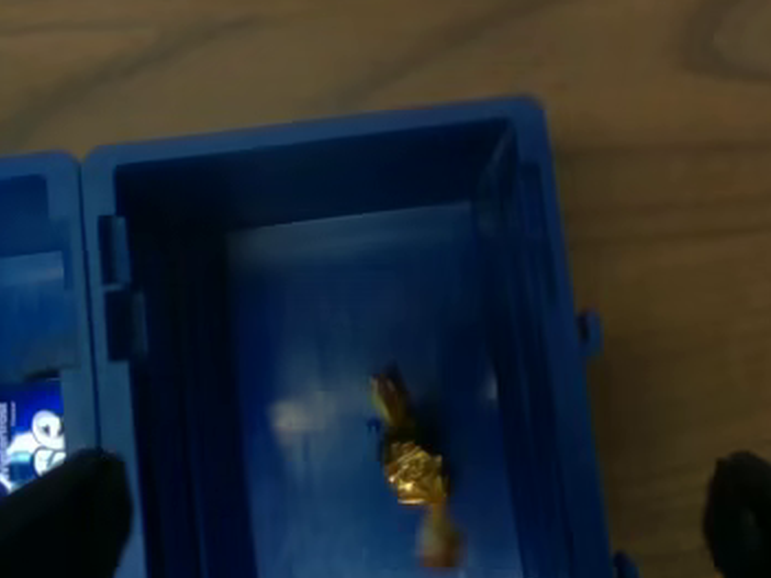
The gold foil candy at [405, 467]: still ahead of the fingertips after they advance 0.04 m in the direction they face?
yes
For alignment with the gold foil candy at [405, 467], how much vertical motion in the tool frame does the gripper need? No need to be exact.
About 0.09 m down.
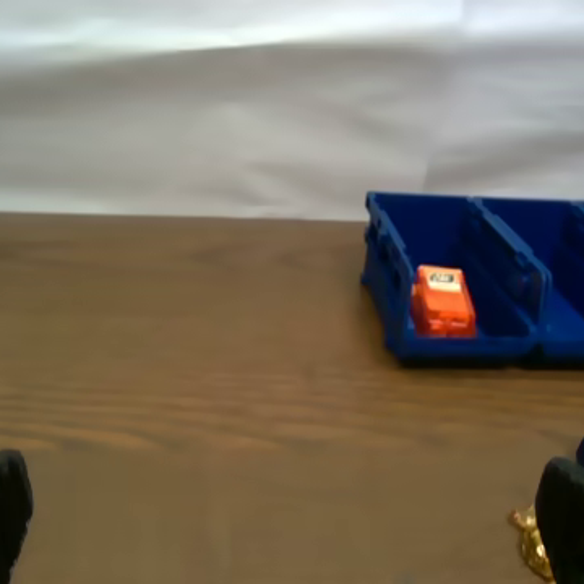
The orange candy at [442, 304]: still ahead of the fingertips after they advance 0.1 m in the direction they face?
yes
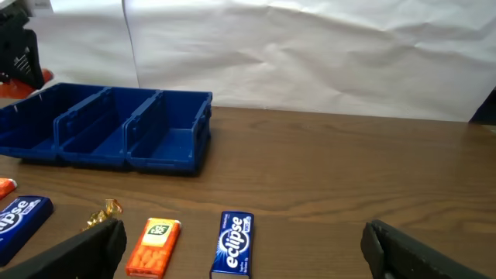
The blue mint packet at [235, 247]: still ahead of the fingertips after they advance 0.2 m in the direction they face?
no
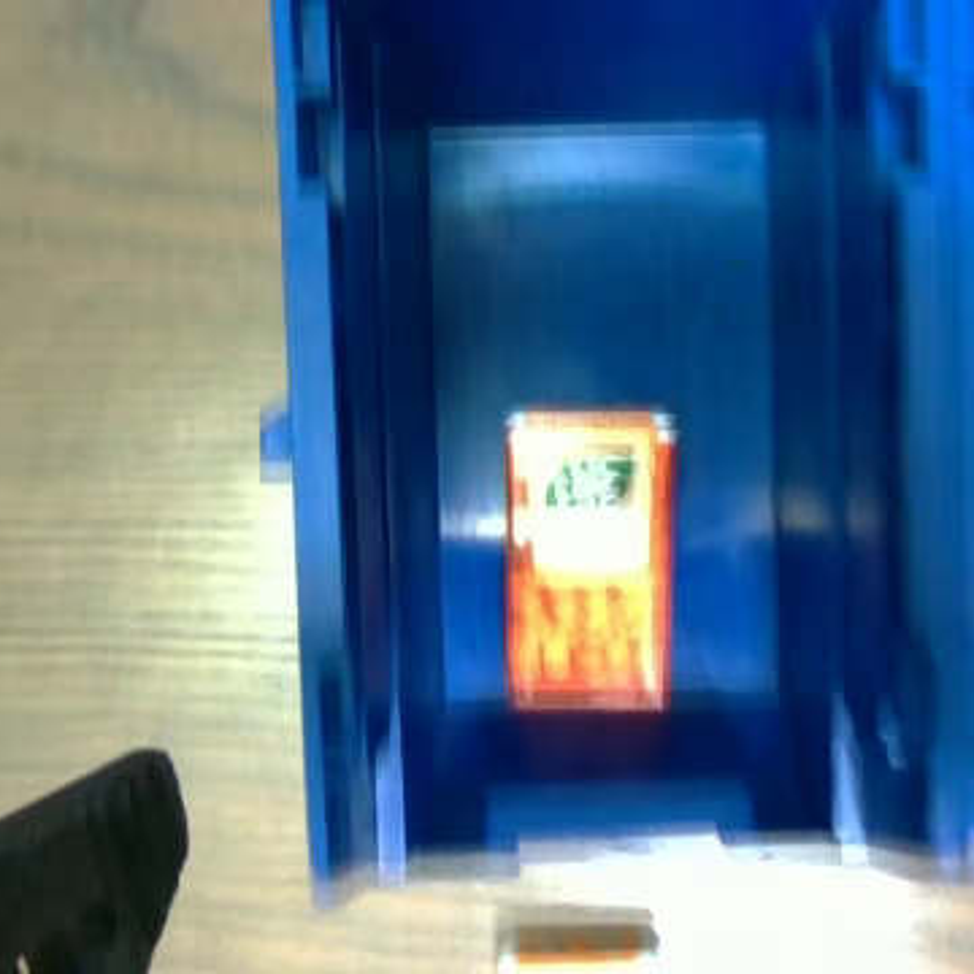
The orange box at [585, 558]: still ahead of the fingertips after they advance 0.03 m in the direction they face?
yes
